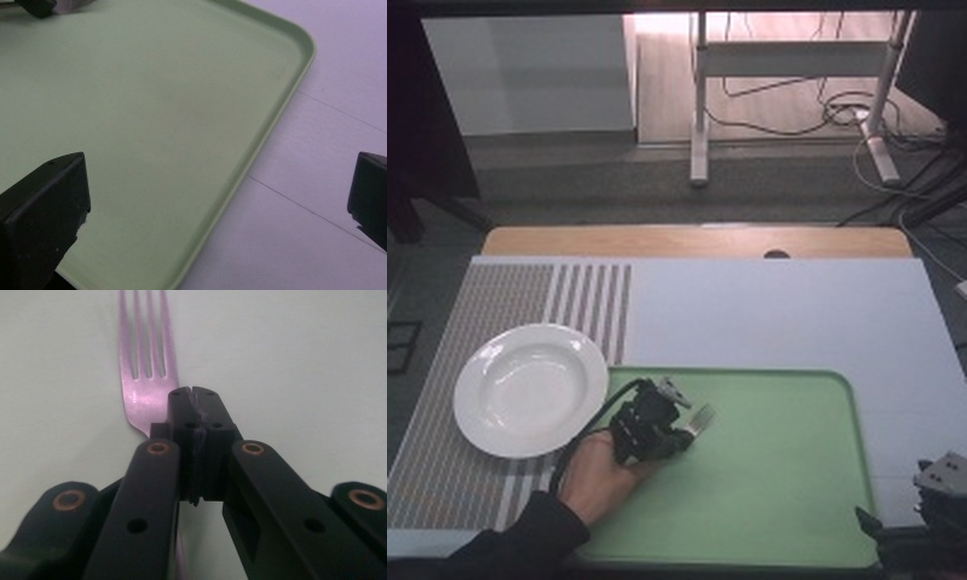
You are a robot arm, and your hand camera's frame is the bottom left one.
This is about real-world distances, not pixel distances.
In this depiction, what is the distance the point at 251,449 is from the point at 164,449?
0.027m

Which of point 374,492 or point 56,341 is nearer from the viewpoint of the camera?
point 374,492

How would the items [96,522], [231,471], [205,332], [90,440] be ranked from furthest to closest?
1. [205,332]
2. [90,440]
3. [231,471]
4. [96,522]

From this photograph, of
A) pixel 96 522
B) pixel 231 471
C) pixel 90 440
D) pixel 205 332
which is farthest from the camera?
pixel 205 332

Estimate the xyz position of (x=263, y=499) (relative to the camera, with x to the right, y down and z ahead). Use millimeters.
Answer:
(16, 15, 63)

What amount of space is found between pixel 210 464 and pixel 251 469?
16 millimetres

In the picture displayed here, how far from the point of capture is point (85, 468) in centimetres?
10.6

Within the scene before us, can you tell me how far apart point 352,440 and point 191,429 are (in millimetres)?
97

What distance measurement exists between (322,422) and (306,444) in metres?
0.016

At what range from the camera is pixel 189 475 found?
8.8cm

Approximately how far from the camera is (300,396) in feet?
0.455

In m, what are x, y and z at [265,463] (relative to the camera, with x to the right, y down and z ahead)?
(0.020, 0.008, 0.076)

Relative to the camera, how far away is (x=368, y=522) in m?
0.059

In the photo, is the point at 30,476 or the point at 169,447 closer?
the point at 169,447

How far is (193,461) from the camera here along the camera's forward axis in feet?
0.284

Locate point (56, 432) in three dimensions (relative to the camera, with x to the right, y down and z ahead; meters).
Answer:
(-0.059, -0.001, 0.107)

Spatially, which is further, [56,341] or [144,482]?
[56,341]

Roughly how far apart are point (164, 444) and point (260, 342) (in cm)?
9.1

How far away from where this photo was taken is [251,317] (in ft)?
0.471

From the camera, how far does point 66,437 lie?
0.354 ft

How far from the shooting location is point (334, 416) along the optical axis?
0.139 metres

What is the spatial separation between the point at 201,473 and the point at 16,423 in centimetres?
8.1

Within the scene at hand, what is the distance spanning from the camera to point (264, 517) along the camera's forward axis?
0.063 meters
